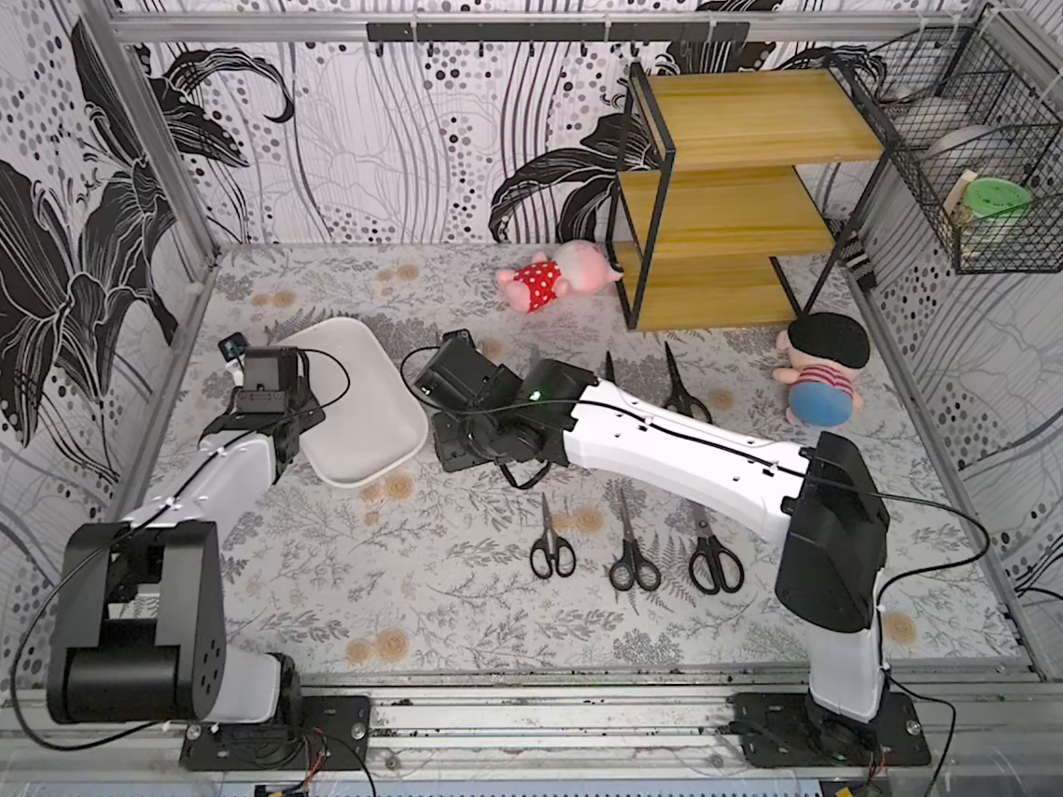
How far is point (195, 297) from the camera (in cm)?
123.2
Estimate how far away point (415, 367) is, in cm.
107.6
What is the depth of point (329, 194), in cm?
119.2
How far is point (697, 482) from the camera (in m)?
0.511
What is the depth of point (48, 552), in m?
0.856
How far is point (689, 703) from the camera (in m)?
0.778
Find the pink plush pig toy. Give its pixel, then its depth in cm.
(580, 266), 111.8 cm
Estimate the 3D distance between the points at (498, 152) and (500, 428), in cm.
65.0
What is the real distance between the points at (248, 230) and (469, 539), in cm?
71.0
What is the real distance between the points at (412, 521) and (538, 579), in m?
0.185
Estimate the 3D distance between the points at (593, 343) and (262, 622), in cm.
61.2
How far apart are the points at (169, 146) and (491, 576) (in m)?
0.817
